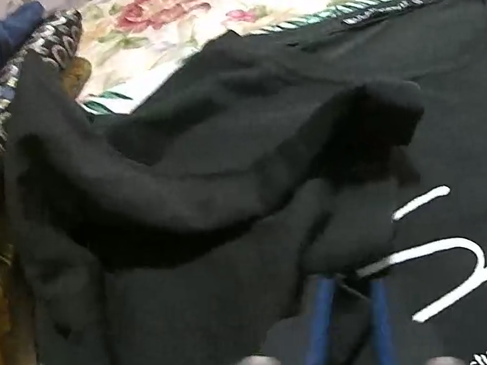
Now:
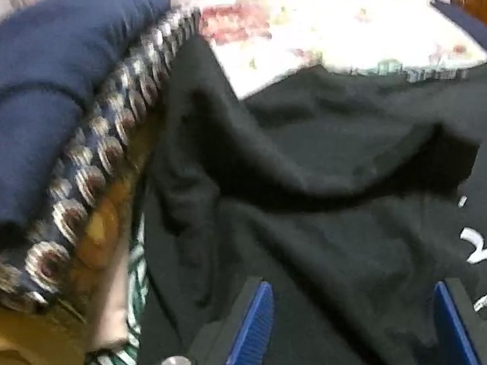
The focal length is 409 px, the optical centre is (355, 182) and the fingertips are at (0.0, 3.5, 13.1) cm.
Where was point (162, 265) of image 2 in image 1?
out of view
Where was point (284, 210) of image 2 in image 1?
[191, 256]
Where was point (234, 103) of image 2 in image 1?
[85, 136]
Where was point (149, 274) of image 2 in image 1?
out of view
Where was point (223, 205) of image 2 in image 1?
[116, 278]
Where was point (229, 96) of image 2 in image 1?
[78, 128]
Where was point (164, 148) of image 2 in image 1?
[20, 227]
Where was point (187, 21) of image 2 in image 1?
[58, 35]
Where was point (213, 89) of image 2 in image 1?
[48, 130]
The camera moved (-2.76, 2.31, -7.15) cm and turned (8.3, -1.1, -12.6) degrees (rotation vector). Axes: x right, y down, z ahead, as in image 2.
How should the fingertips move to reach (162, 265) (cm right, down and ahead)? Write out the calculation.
Match in image 1: out of view, so can't triangulate
Depth ≈ 16.7 cm
Right of the camera ≈ -8.7 cm
Down from the camera ≈ 3.8 cm
From the fingertips = (right, down, depth) - fingertips = (-8.7, 3.8, 16.7) - (0.0, 3.5, 13.1) = (-8.7, 0.3, 3.6) cm
Between the fingers? no
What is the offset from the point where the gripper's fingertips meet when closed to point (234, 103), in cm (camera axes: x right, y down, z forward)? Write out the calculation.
Match in image 1: (85, 136)
Lens distortion: too large to triangulate
Depth ≈ 19.9 cm
Right of the camera ≈ -6.1 cm
Down from the camera ≈ -4.0 cm
From the fingertips = (right, down, depth) - fingertips = (-6.1, -4.0, 19.9) - (0.0, 3.5, 13.1) = (-6.1, -7.5, 6.8) cm
Between the fingers? no
